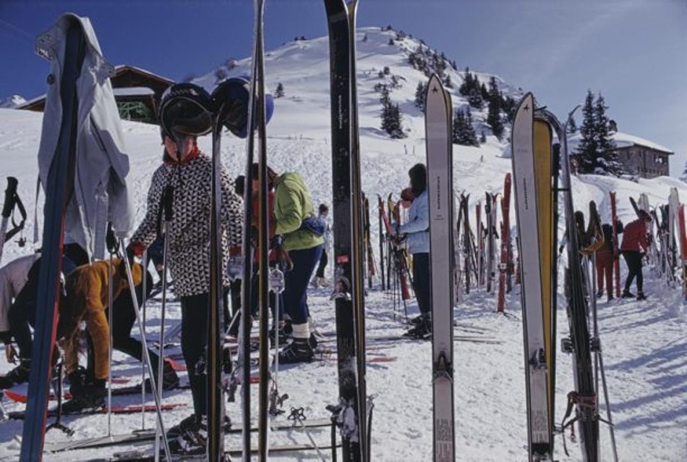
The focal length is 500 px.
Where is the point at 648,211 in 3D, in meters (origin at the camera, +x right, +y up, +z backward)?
(6.98, 0.44, -11.34)

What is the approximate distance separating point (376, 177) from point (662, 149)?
63401 mm

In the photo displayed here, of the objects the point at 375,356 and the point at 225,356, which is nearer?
the point at 225,356

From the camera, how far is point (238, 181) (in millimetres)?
4516

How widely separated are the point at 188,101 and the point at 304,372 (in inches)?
98.2

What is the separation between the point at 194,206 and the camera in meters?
2.38

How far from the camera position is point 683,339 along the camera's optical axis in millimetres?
5113

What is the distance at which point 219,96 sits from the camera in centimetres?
207

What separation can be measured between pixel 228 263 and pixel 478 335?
13.3 ft

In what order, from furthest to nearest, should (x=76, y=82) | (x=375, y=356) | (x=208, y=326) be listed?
(x=375, y=356) > (x=208, y=326) > (x=76, y=82)

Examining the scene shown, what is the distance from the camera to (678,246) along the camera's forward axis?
39.7 ft

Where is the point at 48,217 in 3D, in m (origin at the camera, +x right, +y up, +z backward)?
(-0.98, 0.05, -1.66)

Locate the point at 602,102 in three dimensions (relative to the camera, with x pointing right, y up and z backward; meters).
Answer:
(22.46, 11.15, -42.94)

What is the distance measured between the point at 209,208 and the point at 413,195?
2797 mm

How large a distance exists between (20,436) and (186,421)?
971 millimetres

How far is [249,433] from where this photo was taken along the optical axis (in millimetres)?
1709

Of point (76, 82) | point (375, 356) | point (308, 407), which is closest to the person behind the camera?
point (76, 82)

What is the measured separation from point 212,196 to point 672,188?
34.6 feet

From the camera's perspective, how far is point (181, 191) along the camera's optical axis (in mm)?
2395

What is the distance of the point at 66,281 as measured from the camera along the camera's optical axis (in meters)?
3.03

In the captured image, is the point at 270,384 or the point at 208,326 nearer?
the point at 208,326

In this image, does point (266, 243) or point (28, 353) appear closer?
point (266, 243)

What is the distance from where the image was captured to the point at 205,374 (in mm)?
2225
